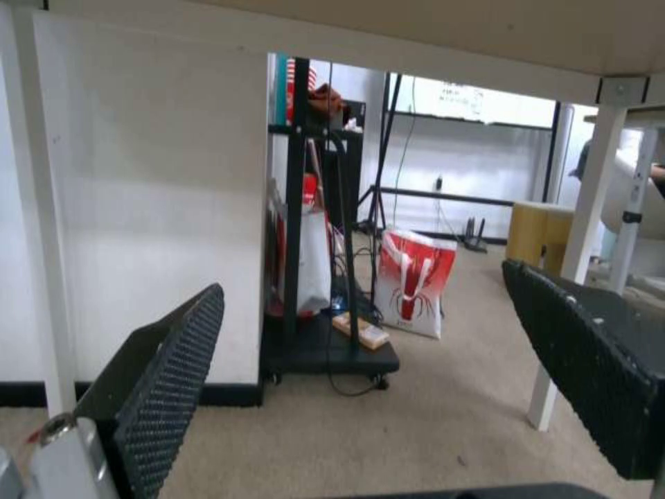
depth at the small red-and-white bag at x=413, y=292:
1327 millimeters
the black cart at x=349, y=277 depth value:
999 millimeters
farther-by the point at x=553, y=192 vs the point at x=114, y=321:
2226 millimeters
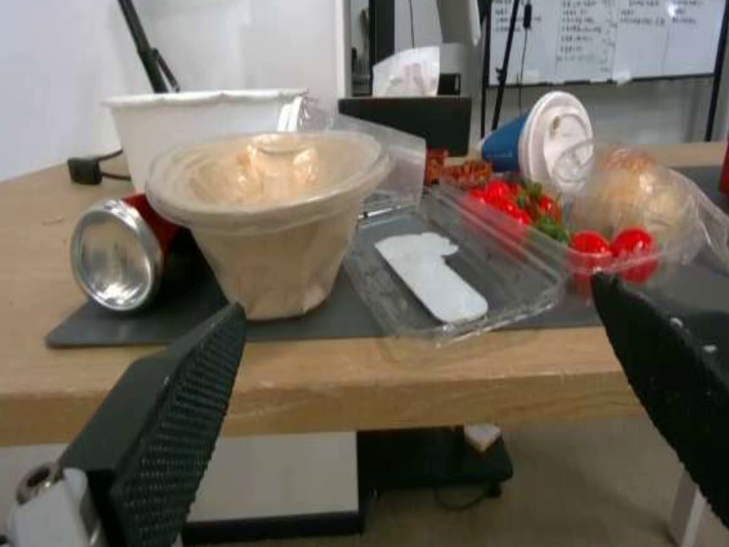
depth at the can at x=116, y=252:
234 millimeters
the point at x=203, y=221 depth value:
178 millimeters
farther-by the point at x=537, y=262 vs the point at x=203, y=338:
149 millimeters
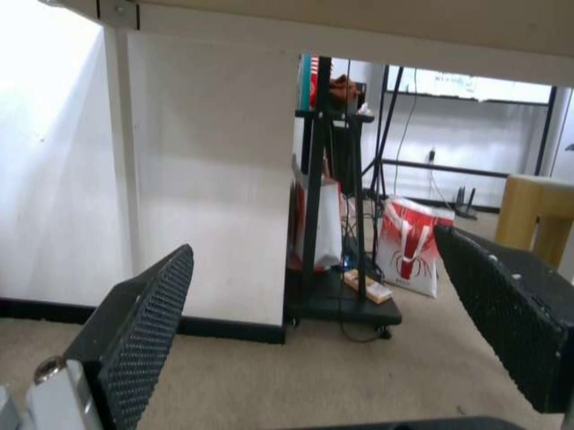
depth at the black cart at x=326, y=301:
1023 millimeters
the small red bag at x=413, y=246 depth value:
1285 millimeters
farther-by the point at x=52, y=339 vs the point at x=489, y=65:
201 millimeters
